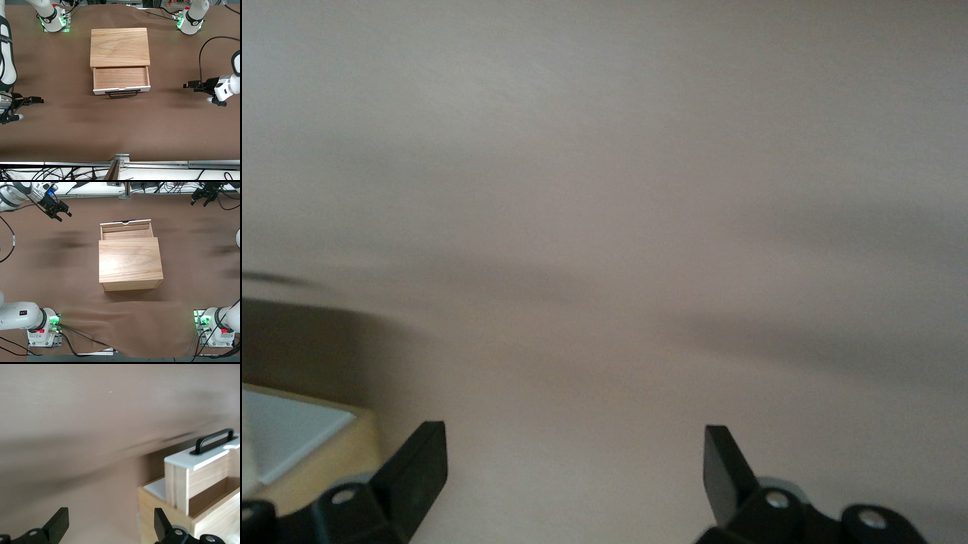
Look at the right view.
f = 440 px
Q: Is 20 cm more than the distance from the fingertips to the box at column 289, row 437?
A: Nope.
